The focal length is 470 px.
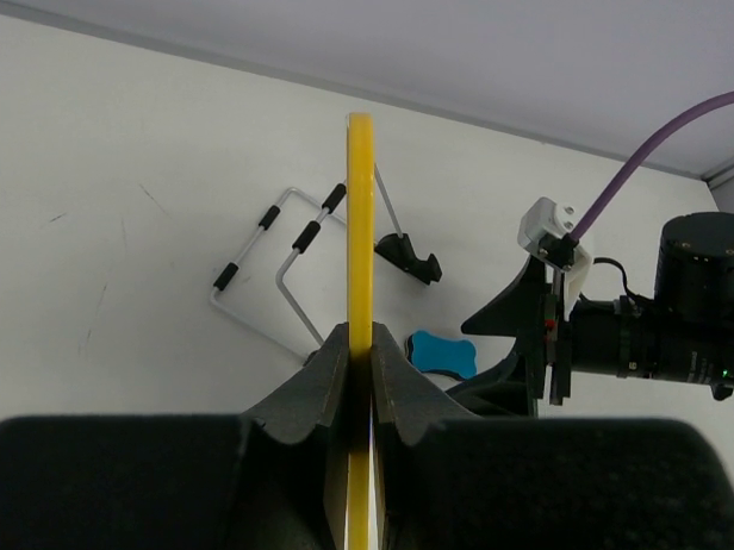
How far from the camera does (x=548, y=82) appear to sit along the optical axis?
63.4 cm

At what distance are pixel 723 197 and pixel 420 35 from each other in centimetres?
72.1

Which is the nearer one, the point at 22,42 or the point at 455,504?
the point at 455,504

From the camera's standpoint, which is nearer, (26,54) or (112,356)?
(112,356)

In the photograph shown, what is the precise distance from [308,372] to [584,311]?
294 mm

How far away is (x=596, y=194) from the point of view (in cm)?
69.8

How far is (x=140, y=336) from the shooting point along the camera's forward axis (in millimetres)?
370

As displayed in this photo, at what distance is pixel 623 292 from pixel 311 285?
44.2 cm

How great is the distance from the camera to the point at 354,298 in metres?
0.12

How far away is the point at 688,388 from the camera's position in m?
0.60

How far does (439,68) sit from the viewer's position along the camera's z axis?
594 millimetres

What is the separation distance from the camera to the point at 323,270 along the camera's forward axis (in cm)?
46.0

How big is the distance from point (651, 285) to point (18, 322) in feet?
2.43

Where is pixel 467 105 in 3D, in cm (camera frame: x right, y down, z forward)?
(14.2, -24.0, 66.1)

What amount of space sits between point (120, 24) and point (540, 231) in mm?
485

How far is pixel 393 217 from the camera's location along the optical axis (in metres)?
0.52

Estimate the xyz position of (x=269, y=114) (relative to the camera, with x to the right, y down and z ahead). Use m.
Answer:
(-0.107, -0.177, 0.515)

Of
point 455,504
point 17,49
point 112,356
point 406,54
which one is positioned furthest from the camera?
point 406,54

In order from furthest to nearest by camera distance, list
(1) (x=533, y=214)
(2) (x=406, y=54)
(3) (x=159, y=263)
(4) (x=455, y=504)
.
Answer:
(2) (x=406, y=54) → (3) (x=159, y=263) → (1) (x=533, y=214) → (4) (x=455, y=504)

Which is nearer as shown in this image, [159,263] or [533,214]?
[533,214]

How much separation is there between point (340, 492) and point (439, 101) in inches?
25.06

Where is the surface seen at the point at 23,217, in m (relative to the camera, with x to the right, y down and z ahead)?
(-0.279, -0.047, 0.374)

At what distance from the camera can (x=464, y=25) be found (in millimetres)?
536
